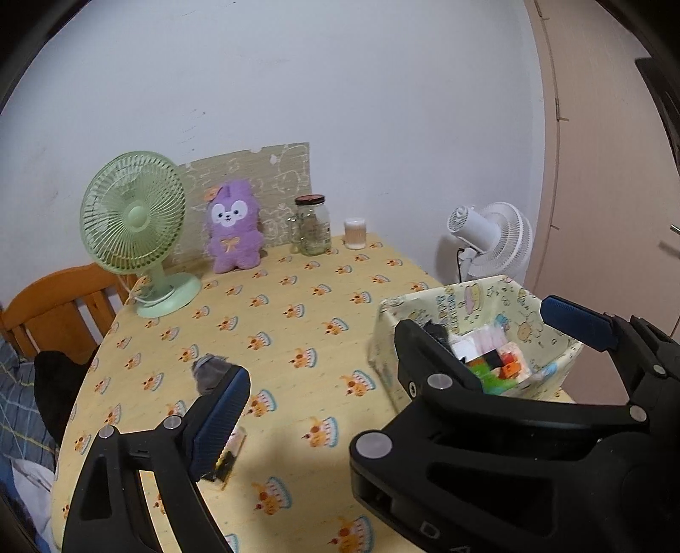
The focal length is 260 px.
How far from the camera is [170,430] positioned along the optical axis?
64 mm

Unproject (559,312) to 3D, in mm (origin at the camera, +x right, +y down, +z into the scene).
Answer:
(129, 9, 117)

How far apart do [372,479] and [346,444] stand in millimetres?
214

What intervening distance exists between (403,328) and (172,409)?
315 mm

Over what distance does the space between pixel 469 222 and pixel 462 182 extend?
23.9 cm

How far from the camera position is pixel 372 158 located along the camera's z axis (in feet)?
2.191

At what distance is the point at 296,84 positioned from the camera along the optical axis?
49.9 centimetres

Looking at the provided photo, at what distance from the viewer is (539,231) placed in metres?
0.957

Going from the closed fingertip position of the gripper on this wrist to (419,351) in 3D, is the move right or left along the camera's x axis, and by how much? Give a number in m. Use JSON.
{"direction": "right", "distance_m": 0.027}

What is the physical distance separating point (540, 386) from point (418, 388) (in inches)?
7.09

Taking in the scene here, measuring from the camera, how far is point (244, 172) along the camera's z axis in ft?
1.909

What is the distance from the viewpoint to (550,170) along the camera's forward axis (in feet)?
2.573

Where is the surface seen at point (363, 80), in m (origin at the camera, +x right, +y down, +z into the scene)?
(0.056, -0.597, 0.535)

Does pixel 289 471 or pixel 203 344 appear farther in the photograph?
pixel 203 344

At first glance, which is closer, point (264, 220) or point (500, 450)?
point (500, 450)

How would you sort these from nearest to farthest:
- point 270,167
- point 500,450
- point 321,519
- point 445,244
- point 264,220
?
1. point 500,450
2. point 321,519
3. point 270,167
4. point 264,220
5. point 445,244

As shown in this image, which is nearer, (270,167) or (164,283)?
(164,283)

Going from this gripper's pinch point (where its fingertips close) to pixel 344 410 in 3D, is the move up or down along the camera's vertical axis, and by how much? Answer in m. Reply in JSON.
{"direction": "down", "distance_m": 0.089}

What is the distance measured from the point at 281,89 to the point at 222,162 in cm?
24.2

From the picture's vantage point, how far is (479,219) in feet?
2.206

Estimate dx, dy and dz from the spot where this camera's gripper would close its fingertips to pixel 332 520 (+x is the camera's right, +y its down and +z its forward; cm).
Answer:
(-0.8, 15.4, 3.2)

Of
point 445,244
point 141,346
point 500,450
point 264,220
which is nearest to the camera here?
point 500,450

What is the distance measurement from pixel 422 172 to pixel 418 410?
2.706 feet

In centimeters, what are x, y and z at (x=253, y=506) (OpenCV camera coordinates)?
(-8.1, 18.9, 17.0)

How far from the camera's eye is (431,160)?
0.719 m

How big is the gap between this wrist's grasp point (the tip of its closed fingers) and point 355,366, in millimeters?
201

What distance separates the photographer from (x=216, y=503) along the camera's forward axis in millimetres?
167
